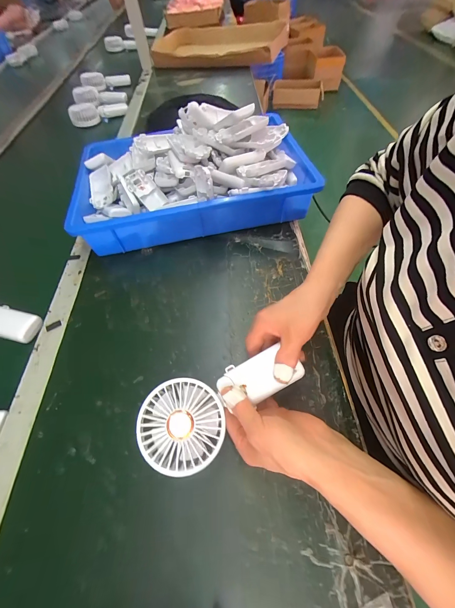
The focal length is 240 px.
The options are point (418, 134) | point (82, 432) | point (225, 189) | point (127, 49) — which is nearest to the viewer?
point (418, 134)

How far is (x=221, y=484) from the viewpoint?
10.50 inches

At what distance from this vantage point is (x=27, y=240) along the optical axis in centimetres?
110.8

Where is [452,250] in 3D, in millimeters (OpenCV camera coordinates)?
(162, -38, 175)

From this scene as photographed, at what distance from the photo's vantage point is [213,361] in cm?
33.8

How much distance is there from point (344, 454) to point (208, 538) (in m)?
0.162

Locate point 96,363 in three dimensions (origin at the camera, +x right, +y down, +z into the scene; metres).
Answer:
(-0.184, 0.084, 0.343)

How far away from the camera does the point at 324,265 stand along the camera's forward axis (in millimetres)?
287

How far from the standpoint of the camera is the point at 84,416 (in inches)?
12.15

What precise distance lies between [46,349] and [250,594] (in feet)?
1.229

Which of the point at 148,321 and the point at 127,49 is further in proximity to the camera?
the point at 127,49

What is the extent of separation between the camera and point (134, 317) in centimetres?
39.2

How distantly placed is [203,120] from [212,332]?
0.401 m

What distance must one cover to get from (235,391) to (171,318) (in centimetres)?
18.5

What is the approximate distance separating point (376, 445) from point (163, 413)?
0.784 feet

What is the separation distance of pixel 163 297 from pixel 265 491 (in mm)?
296

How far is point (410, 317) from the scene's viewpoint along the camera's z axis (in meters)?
0.196

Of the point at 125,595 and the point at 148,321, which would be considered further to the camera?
the point at 148,321

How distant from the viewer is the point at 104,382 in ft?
1.075

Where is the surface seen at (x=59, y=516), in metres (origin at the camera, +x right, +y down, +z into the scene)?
(-0.175, 0.222, 0.256)

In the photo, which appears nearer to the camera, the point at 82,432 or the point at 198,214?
the point at 82,432

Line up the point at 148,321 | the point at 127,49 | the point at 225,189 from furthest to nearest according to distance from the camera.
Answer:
the point at 127,49, the point at 225,189, the point at 148,321

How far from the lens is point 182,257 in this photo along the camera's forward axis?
0.448m
